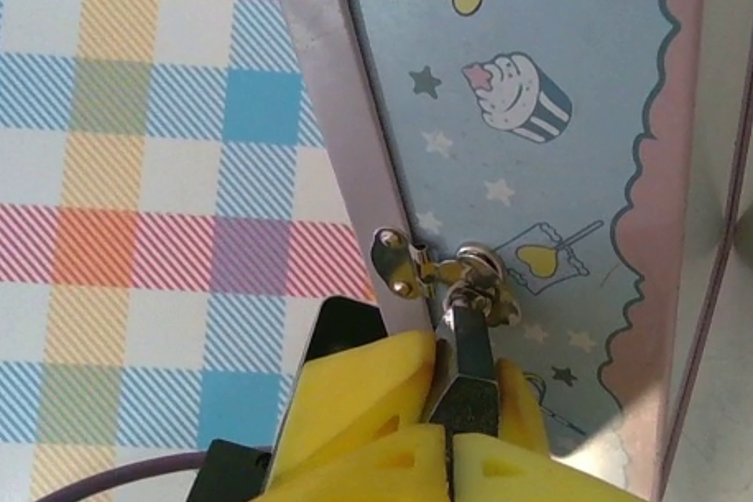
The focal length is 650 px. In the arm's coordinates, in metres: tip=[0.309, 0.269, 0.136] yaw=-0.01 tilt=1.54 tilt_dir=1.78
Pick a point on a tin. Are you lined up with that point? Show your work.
Tin: at (581, 68)
Where the gripper would land if lowered straight down: right of the image
Gap right in the image ~ 0.043 m (measured parallel to the ground, though from here the point appears left of the landing spot)
Gap up in the image ~ 0.043 m
Image right, in the arm's axes = (cos(yaw), sin(yaw)) = (cos(-0.01), sin(-0.01)) = (1.000, -0.010)
Image up, in the arm's axes = (-sin(yaw), cos(yaw)) = (0.010, 1.000)
Move = gap right * image right + gap up * image up = 0.043 * (1.000, -0.010) + 0.043 * (0.010, 1.000) = (0.043, 0.043) m
Target = tip + move = (0.309, 0.269) + (0.043, 0.043) = (0.352, 0.312) m
Distance to move = sqrt(0.043**2 + 0.043**2) = 0.061 m
Lined up (within 0.02 m)? 0.061 >= 0.02, so no
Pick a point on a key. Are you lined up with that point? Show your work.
Key: at (466, 344)
Where the gripper would land if lowered straight down: right of the image
Gap right in the image ~ -0.009 m
Gap up in the image ~ 0.030 m
Image right, in the arm's axes = (cos(yaw), sin(yaw)) = (cos(-0.01), sin(-0.01)) = (1.000, -0.010)
Image up, in the arm's axes = (-sin(yaw), cos(yaw)) = (0.010, 1.000)
Move = gap right * image right + gap up * image up = -0.009 * (1.000, -0.010) + 0.030 * (0.010, 1.000) = (-0.009, 0.030) m
Target = tip + move = (0.309, 0.269) + (-0.009, 0.030) = (0.300, 0.299) m
Distance to move = sqrt((-0.009)**2 + 0.030**2) = 0.031 m
Lined up (within 0.02 m)? 0.031 >= 0.02, so no
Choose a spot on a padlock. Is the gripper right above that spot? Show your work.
Padlock: at (482, 262)
Where the gripper would land if lowered straight down: right of the image
Gap right in the image ~ -0.006 m
Gap up in the image ~ 0.050 m
Image right, in the arm's axes = (cos(yaw), sin(yaw)) = (cos(-0.01), sin(-0.01)) = (1.000, -0.010)
Image up, in the arm's axes = (-sin(yaw), cos(yaw)) = (0.010, 1.000)
Move = gap right * image right + gap up * image up = -0.006 * (1.000, -0.010) + 0.050 * (0.010, 1.000) = (-0.005, 0.050) m
Target = tip + move = (0.309, 0.269) + (-0.005, 0.050) = (0.304, 0.319) m
Distance to move = sqrt((-0.005)**2 + 0.050**2) = 0.050 m
Lined up (within 0.02 m)? 0.050 >= 0.02, so no
